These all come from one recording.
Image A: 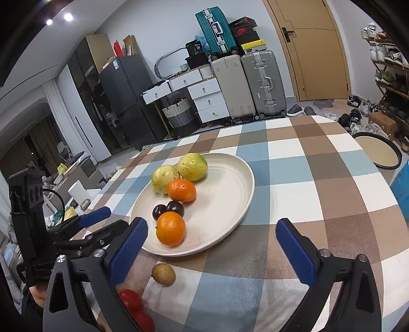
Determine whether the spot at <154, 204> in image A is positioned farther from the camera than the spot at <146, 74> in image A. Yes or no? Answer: No.
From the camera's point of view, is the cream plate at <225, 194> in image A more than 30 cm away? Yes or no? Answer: No.
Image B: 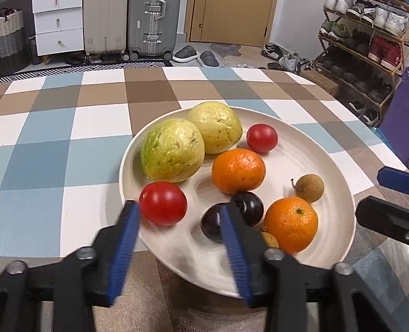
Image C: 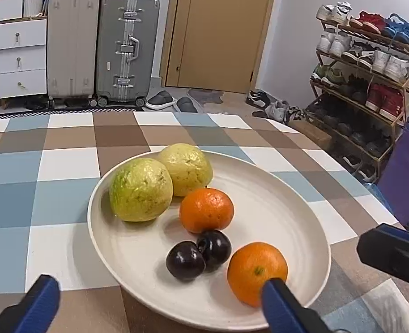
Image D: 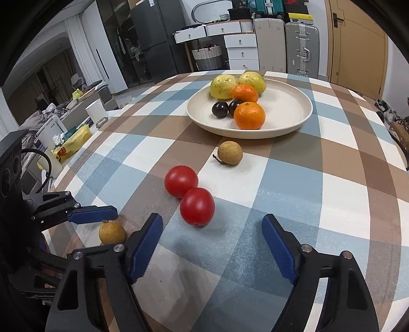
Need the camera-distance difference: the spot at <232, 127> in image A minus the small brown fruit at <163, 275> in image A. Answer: 28.8 cm.
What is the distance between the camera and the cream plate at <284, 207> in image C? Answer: 26.6 cm.
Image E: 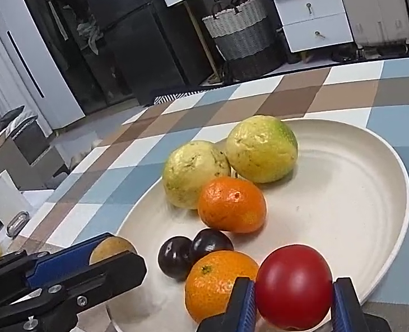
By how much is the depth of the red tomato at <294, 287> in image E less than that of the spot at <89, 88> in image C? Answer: 144.2 cm.
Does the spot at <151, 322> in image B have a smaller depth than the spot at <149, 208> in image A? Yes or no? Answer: Yes.
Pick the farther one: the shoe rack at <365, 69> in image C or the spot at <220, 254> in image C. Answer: The shoe rack at <365, 69> in image C.
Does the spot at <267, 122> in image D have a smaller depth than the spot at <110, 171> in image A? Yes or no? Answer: Yes.
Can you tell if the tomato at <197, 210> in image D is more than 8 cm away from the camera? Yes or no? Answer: Yes.
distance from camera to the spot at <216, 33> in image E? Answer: 185.0 cm.
